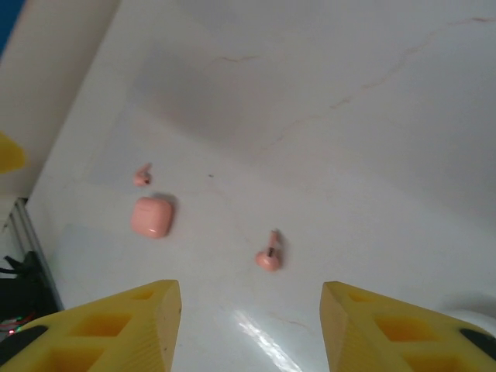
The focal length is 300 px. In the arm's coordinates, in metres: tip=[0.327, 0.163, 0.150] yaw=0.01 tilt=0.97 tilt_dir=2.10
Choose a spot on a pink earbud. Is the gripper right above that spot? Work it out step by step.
Pink earbud: at (142, 178)
Spot straight below the gripper: (372, 293)
Error right in the picture ≈ -0.263 m
Error up in the picture ≈ 0.135 m
Picture right, in the arm's axes = (cos(yaw), sin(yaw)) = (cos(0.01), sin(0.01)) = (1.000, 0.010)
Picture up, in the arm's axes = (-sin(yaw), cos(yaw)) = (-0.010, 1.000)
Move = error right × picture right + error up × picture up = -0.263 × (1.000, 0.010) + 0.135 × (-0.010, 1.000) = (-0.264, 0.132) m
New position = tip + move = (0.327, 0.163) + (-0.264, 0.132) = (0.063, 0.295) m
Distance to move = √((-0.264)² + 0.132²) = 0.295 m
Lined up (within 0.02 m)? 0.295 ≥ 0.02, so no
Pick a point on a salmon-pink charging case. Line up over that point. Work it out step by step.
Salmon-pink charging case: at (152, 213)
Spot straight below the gripper: (372, 293)
Error right in the picture ≈ -0.221 m
Error up in the picture ≈ 0.081 m
Picture right, in the arm's axes = (cos(yaw), sin(yaw)) = (cos(0.01), sin(0.01)) = (1.000, 0.010)
Picture up, in the arm's axes = (-sin(yaw), cos(yaw)) = (-0.010, 1.000)
Move = error right × picture right + error up × picture up = -0.221 × (1.000, 0.010) + 0.081 × (-0.010, 1.000) = (-0.222, 0.079) m
New position = tip + move = (0.327, 0.163) + (-0.222, 0.079) = (0.105, 0.242) m
Distance to move = √((-0.222)² + 0.079²) = 0.236 m
Lined up before moving (within 0.02 m)? 0.236 ≥ 0.02, so no
